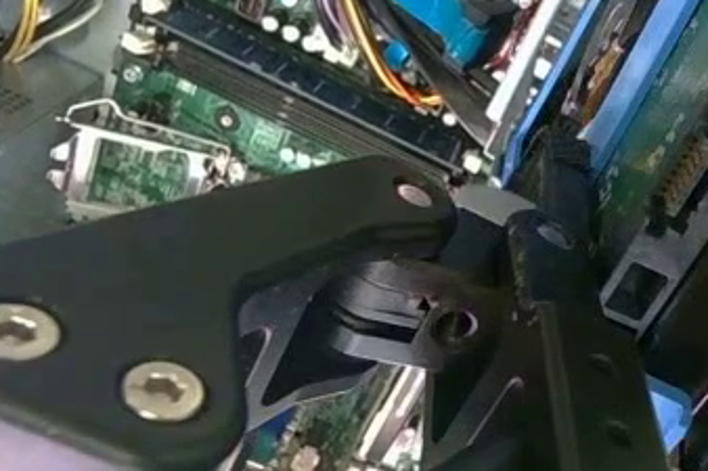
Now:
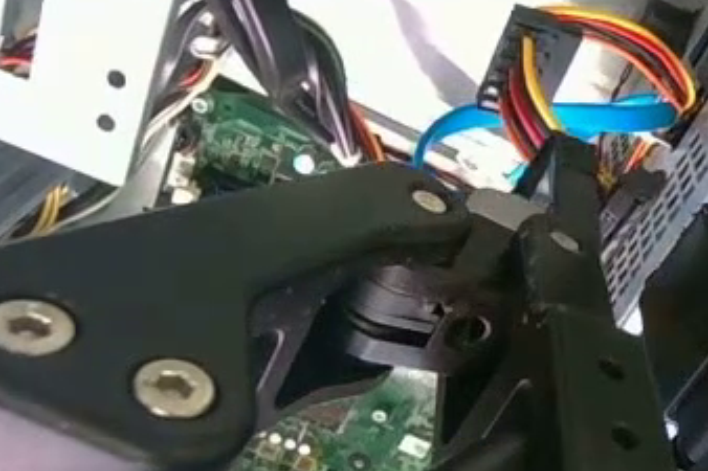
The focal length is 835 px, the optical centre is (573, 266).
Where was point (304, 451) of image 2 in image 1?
hidden
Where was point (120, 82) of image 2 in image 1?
out of view
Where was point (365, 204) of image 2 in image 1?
on the gripper
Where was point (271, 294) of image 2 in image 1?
on the gripper
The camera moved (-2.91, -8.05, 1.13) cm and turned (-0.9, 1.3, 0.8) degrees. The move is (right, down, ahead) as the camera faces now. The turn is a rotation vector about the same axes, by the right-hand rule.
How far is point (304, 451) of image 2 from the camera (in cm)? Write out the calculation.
Same point in image 1: hidden, so can't triangulate
Depth by eye ≈ 40.3 cm
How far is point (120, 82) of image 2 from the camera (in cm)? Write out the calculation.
Same point in image 1: out of view, so can't triangulate
Depth by eye ≈ 15.8 cm
